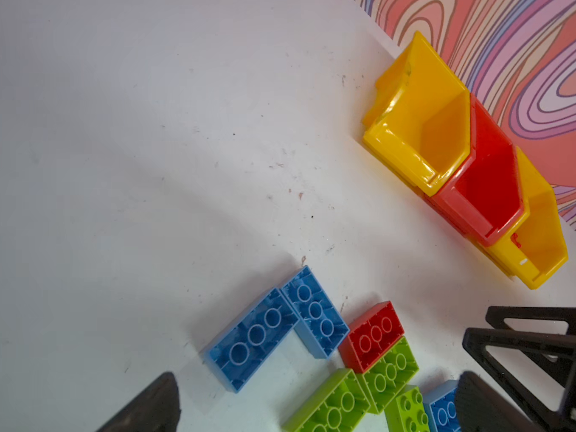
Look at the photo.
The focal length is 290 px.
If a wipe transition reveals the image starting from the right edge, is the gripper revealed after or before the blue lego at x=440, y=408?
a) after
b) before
a)
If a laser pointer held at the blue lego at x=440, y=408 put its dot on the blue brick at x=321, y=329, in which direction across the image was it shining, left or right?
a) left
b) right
a)
